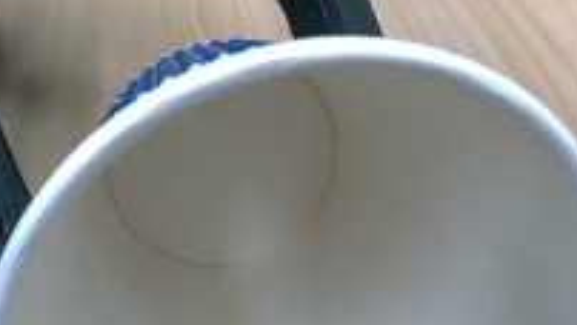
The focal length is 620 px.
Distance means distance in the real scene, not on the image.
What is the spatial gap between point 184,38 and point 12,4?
105mm

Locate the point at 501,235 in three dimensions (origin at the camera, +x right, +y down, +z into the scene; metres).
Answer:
(0.027, 0.010, 0.082)

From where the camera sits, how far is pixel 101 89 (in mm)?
278

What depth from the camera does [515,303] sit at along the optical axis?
0.274 ft

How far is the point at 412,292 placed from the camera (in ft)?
0.316

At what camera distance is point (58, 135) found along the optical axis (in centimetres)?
26.1

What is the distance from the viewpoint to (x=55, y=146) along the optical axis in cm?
25.7

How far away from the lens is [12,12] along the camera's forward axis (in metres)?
0.324

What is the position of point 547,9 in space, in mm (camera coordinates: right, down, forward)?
(113, -66, 290)

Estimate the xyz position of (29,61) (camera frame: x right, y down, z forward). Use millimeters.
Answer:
(-125, -49, 297)

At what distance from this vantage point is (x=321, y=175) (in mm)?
116

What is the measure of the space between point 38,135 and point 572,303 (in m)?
0.235

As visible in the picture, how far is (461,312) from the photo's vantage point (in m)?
0.090

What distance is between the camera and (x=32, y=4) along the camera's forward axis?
0.328 metres
